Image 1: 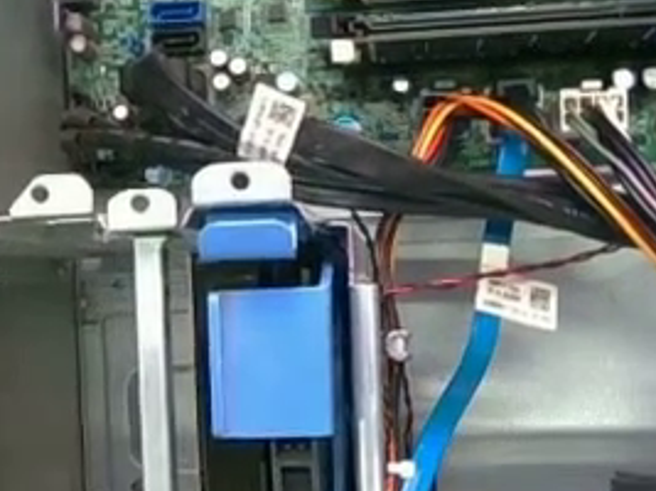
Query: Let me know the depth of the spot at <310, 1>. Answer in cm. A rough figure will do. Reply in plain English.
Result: It's about 31 centimetres away.
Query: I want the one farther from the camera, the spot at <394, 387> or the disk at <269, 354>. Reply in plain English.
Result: the spot at <394, 387>
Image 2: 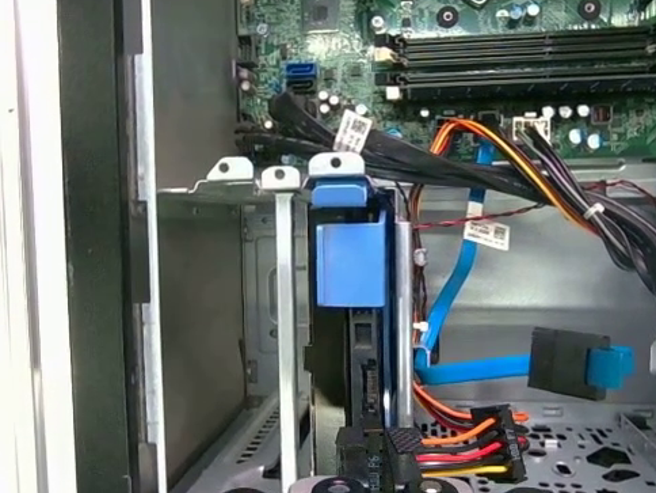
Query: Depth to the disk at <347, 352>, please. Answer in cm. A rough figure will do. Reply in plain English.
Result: Its depth is about 18 centimetres.
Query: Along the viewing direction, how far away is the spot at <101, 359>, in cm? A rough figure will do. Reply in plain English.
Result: It's 17 centimetres away.
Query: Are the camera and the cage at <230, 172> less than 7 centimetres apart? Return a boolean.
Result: false
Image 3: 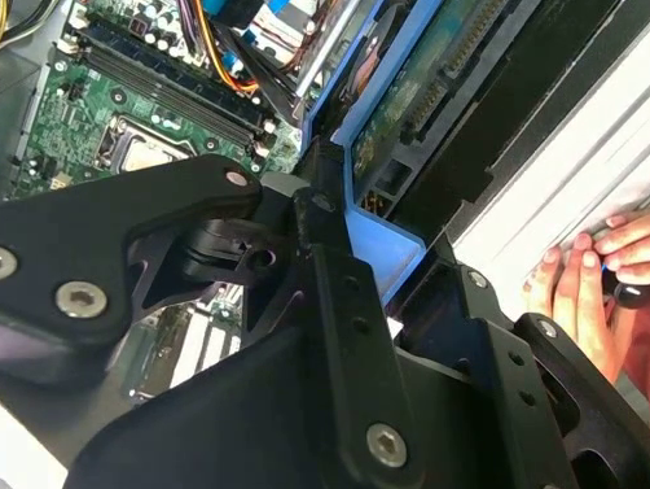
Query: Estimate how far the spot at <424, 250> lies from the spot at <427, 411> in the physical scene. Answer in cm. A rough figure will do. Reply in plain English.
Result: Somewhere around 5 centimetres.
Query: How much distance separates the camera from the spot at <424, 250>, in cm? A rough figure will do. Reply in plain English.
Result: 13 centimetres or so.
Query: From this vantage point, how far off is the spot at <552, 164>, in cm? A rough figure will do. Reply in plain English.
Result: The depth is 43 centimetres.
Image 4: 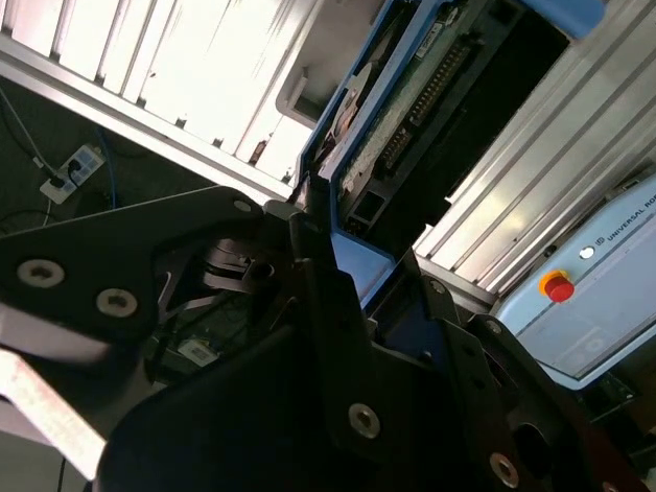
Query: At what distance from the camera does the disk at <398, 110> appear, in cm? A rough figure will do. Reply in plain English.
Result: Depth: 12 centimetres.
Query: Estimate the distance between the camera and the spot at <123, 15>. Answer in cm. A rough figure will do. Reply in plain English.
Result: I'd say 35 centimetres.
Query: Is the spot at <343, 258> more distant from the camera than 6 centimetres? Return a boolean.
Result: true
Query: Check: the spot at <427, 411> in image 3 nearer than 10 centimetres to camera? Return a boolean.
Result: true
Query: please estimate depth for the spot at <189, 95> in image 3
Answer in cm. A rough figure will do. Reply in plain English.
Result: It's roughly 37 centimetres from the lens.
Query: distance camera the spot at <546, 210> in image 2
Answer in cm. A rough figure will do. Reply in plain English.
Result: I'd say 31 centimetres.
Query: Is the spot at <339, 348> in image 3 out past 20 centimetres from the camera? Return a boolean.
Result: false
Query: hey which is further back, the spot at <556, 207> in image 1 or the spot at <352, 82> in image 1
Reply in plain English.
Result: The spot at <352, 82> in image 1, I'd say.
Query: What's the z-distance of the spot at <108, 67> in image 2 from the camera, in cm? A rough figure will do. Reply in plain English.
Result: Around 16 centimetres.
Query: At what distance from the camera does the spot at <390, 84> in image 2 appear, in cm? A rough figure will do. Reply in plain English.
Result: Roughly 29 centimetres from the viewpoint.
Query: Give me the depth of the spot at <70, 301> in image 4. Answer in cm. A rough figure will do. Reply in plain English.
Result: Looks like 7 centimetres.
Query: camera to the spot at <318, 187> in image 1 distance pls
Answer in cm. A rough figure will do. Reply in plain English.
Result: About 25 centimetres from the camera.
